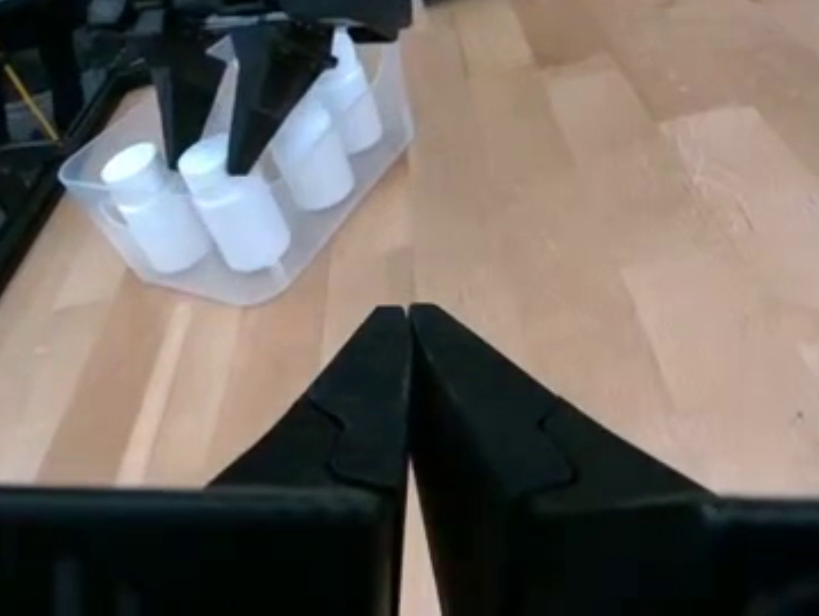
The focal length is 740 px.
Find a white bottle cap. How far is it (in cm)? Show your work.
Location: (133, 172)
Edges: (110, 186), (161, 161)
Apparent span = sqrt((161 - 110)^2 + (186 - 161)^2) = 57 px
Real span: about 3.2 cm
Distance = focal length * real span / apparent span = 740 * 3.2 / 57 = 41.5 cm
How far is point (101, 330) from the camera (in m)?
0.430
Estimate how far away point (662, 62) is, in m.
0.457
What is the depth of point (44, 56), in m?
2.354
